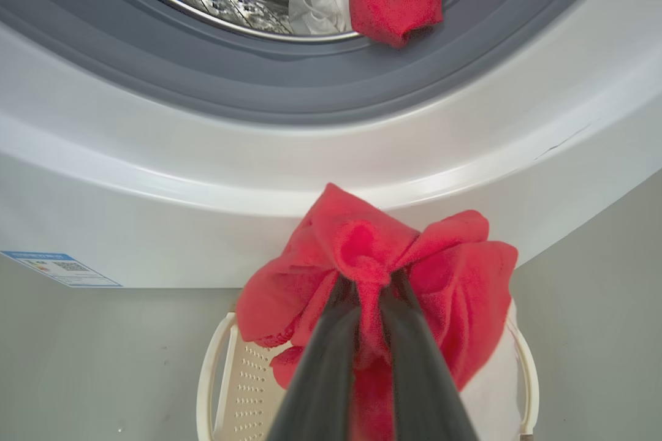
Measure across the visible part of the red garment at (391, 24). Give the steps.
Actual span ≈ 5.3 cm
Edge pixels: (351, 24), (434, 24)
Span in the image = 434 - 351 = 83 px
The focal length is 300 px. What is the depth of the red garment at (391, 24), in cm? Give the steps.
Distance from the camera = focal length · actual span / span in the image = 300 · 5.3 / 83 = 19.2 cm
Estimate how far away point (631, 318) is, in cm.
51.9
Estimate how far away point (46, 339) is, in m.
0.350
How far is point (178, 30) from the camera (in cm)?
18.7
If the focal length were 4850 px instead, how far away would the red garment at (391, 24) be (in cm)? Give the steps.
Distance from the camera = focal length · actual span / span in the image = 4850 · 5.3 / 83 = 309.7 cm
